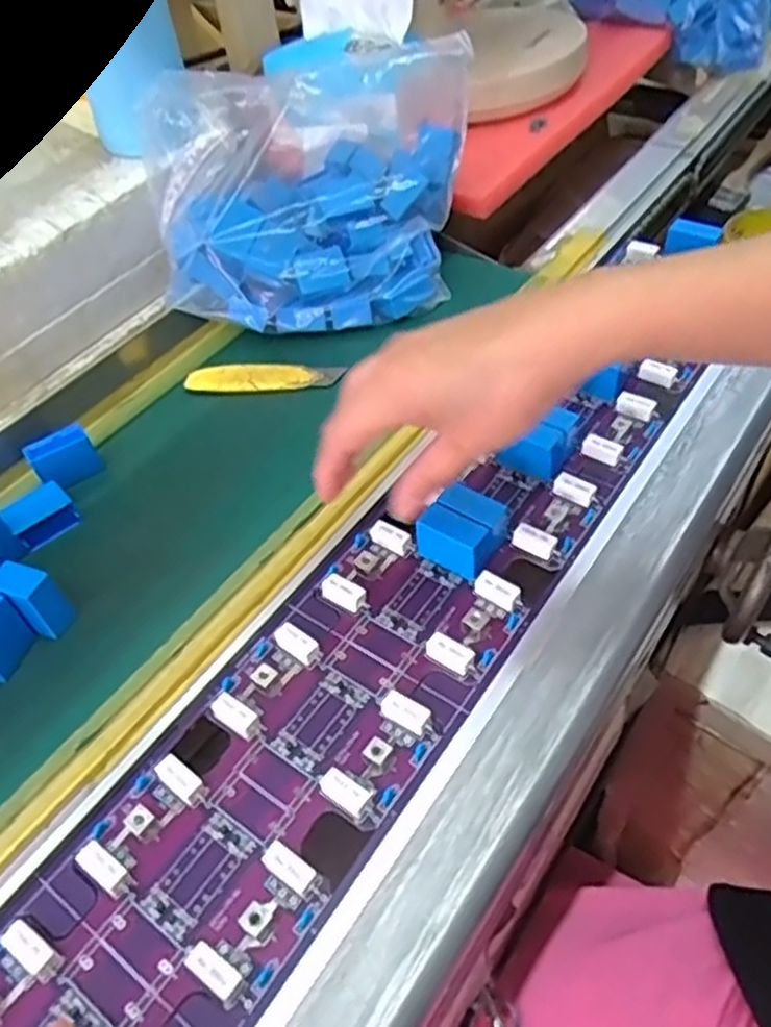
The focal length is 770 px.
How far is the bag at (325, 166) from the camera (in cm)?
56.4
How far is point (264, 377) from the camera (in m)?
0.511
